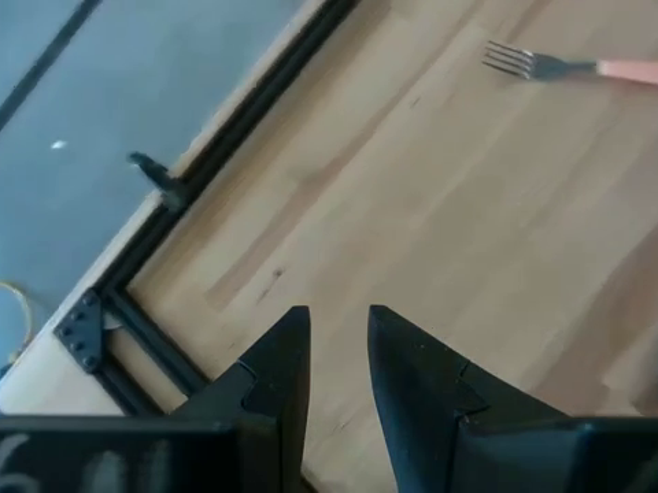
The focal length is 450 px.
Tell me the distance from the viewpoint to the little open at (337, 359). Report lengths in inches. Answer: 15.3
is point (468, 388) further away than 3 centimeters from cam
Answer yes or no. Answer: Yes
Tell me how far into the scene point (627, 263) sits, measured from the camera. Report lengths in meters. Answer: 0.357
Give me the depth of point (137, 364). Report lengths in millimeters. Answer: 413
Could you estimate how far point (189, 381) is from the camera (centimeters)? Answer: 39.8
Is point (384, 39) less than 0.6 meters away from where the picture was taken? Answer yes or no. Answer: Yes
